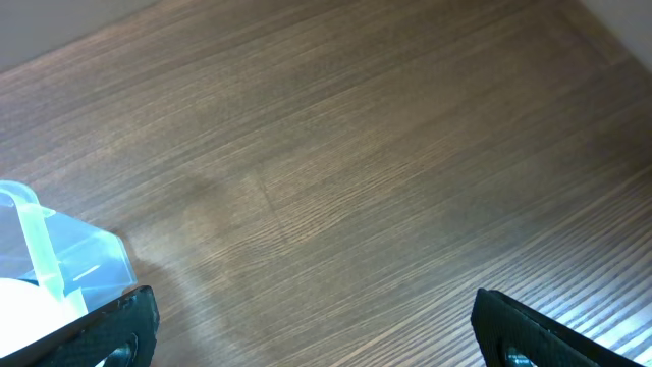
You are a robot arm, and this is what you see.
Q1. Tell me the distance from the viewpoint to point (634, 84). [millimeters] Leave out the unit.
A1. 397

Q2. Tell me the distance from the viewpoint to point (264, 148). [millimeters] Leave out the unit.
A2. 394

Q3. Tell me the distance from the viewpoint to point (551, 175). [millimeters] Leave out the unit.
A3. 369

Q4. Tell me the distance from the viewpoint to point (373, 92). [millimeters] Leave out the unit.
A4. 410

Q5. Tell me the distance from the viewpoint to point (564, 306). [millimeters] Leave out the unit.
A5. 330

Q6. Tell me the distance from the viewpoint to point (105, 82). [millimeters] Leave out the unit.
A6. 429

